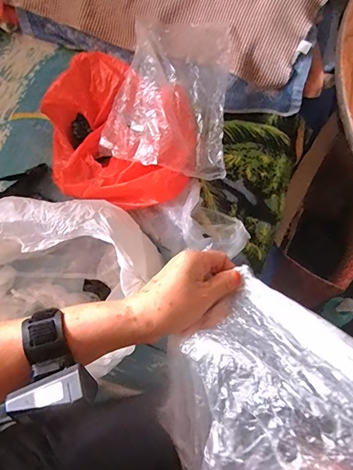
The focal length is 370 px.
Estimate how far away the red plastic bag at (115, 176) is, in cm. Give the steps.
Edge pixels: (77, 54), (157, 204)
Physical size ≈ 30.1 cm
Size in pixels = sqrt((157 - 77)^2 + (204 - 54)^2) = 170 px
Distance from the camera = focal length * physical size / size in pixels = 370 * 30.1 / 170 = 65.5 cm
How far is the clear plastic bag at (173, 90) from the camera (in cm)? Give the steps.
Edge pixels: (188, 25), (188, 176)
Physical size ≈ 26.4 cm
Size in pixels = 176 - 25 = 151 px
Distance from the camera = focal length * physical size / size in pixels = 370 * 26.4 / 151 = 64.7 cm
